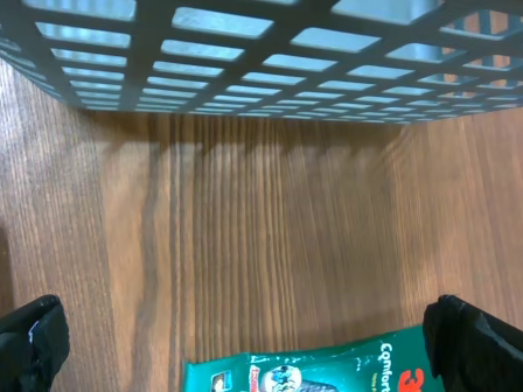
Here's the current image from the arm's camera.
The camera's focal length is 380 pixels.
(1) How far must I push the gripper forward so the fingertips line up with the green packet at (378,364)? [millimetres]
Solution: About 165 millimetres, forward only.
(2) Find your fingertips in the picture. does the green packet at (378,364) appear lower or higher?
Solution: The green packet at (378,364) is lower in the picture.
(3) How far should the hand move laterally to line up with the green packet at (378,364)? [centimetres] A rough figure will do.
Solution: 12 centimetres right to line up with the green packet at (378,364).
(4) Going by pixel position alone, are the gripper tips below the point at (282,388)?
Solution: No.
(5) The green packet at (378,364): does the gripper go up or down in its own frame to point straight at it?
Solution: In the end effector's frame, pointing straight at the green packet at (378,364) requires the gripper to move down.
